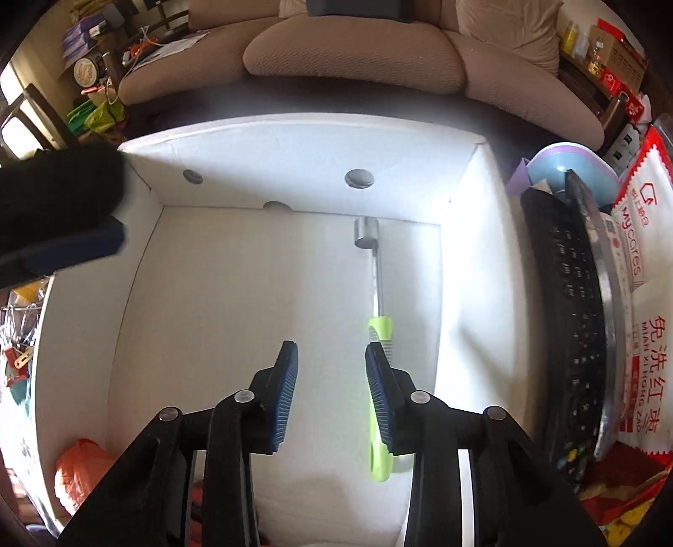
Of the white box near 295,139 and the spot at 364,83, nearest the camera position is the white box near 295,139.
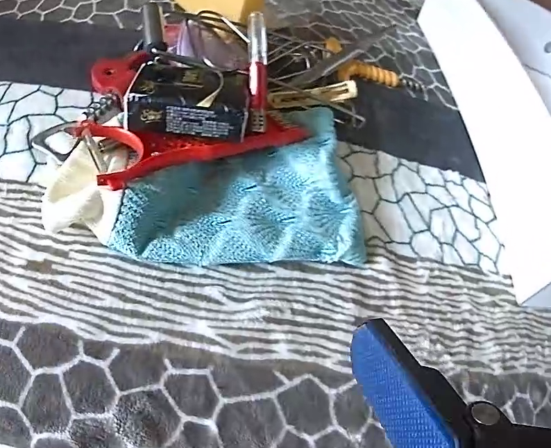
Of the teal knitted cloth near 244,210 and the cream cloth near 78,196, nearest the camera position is the cream cloth.
